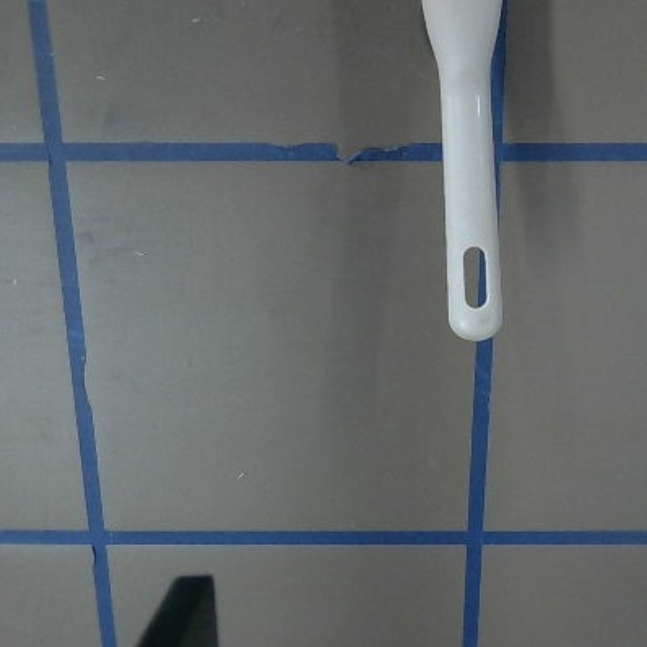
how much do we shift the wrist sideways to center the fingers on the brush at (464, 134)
Laterally, the brush at (464, 134) lies away from the gripper tips by 0.9 inches to the right.

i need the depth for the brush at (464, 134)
The range from the camera to the brush at (464, 134) is 13.3 inches.

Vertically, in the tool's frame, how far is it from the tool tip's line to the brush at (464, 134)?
On the wrist cam picture, the brush at (464, 134) is away from where the fingers aim, vertically, by 4.7 inches up.

